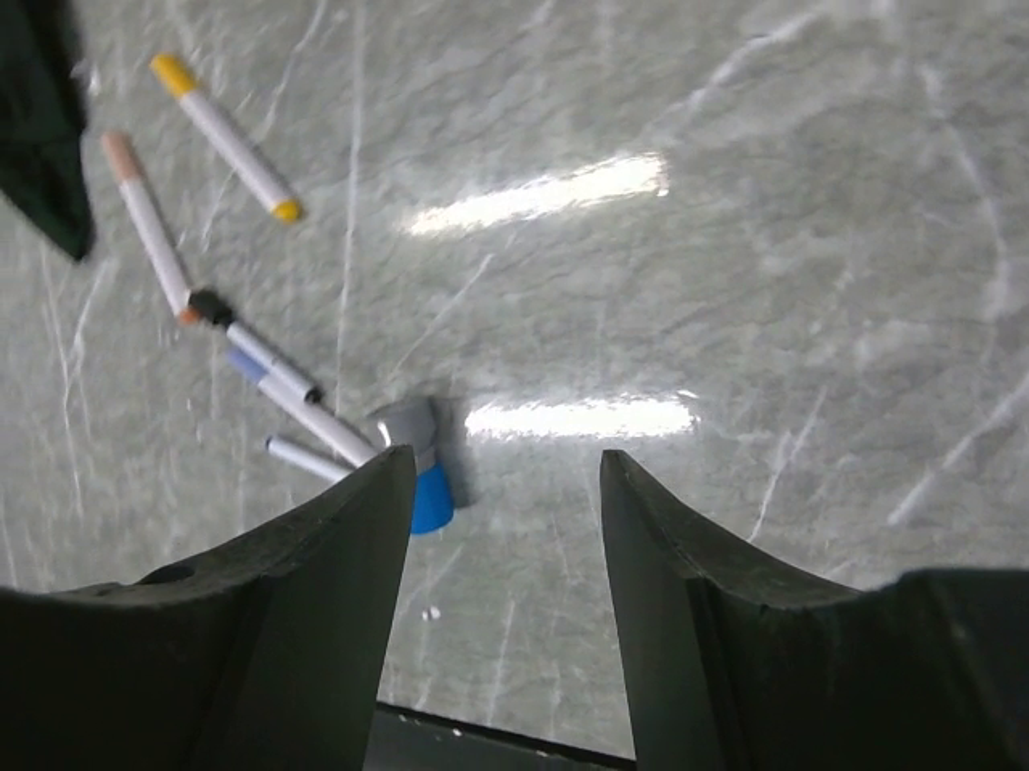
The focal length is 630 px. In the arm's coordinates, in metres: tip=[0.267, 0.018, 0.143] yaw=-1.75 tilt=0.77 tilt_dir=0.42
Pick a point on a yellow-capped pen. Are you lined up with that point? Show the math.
Yellow-capped pen: at (209, 119)
Where the gripper would land if it went straight down: (671, 352)
Error right in the image ≈ -0.254 m
Error up in the image ≈ 0.106 m
Image right, in the arm's axes = (cos(yaw), sin(yaw)) = (cos(-1.75), sin(-1.75)) = (-0.178, -0.984)
Image up, in the arm's axes = (-sin(yaw), cos(yaw)) = (0.984, -0.178)
Move = error right × image right + error up × image up = -0.254 × (-0.178, -0.984) + 0.106 × (0.984, -0.178) = (0.150, 0.231) m
Goal = tip + move = (0.267, 0.018) + (0.150, 0.231) = (0.417, 0.249) m
Length of the move = √(0.150² + 0.231²) = 0.275 m
Lined up (within 0.02 m)? 0.275 ≥ 0.02, so no
